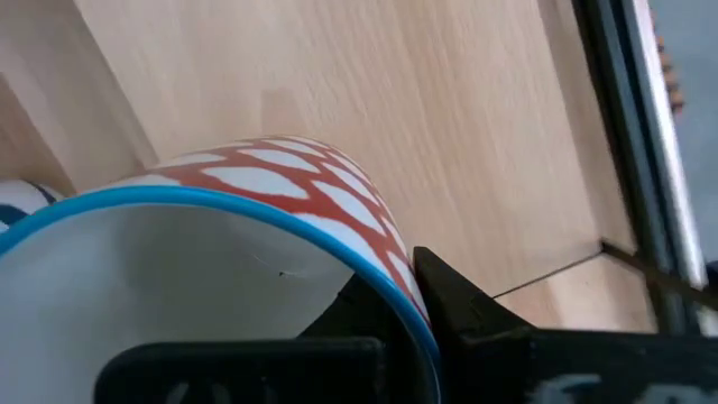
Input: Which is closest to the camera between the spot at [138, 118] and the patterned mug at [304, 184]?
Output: the patterned mug at [304, 184]
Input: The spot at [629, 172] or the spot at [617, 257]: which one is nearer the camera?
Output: the spot at [617, 257]
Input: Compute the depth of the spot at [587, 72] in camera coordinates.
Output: about 0.223 m
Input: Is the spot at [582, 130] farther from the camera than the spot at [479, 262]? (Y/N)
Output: Y
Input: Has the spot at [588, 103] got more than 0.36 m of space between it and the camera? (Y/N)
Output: N
